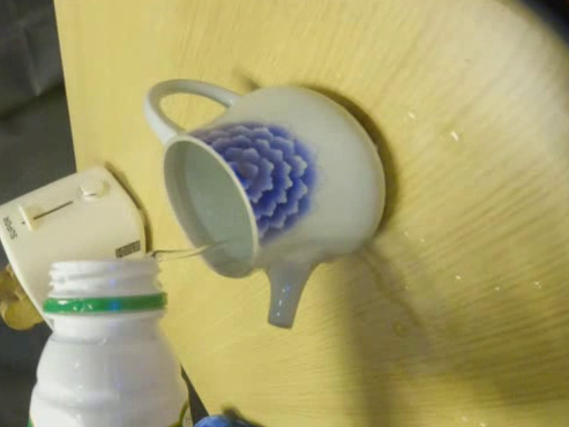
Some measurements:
Of the spot at pixel <140, 336> and the spot at pixel <338, 269>, the lower depth value goes to the spot at pixel <140, 336>.
Seen from the camera, the spot at pixel <274, 137> lies further off than the spot at pixel <62, 330> by about 78 mm.
Between the spot at pixel <411, 302> and the spot at pixel <96, 367>, the one that lies farther from the camera is the spot at pixel <411, 302>.
In this image, the depth of the spot at pixel <70, 361> is roughly 77 mm.
The estimated distance from the spot at pixel <62, 330> to the spot at pixel <338, 269> is 180 mm.
